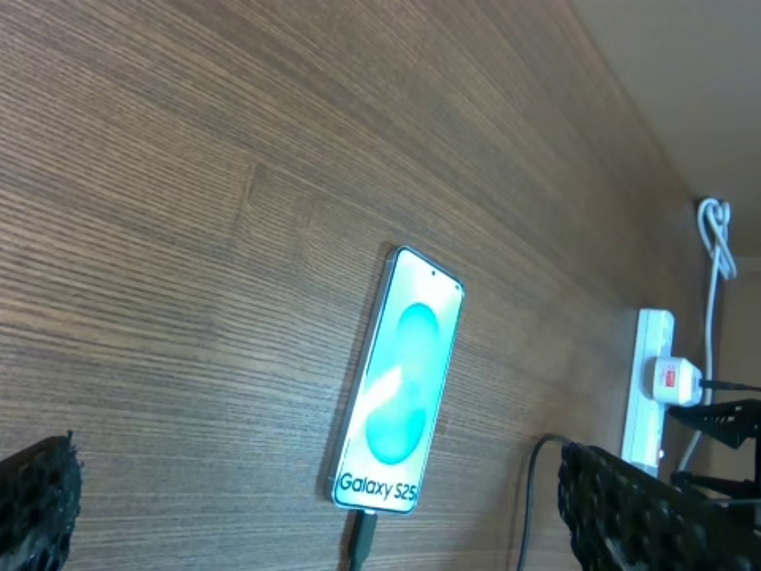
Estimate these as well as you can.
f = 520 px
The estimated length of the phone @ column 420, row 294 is 146 mm.
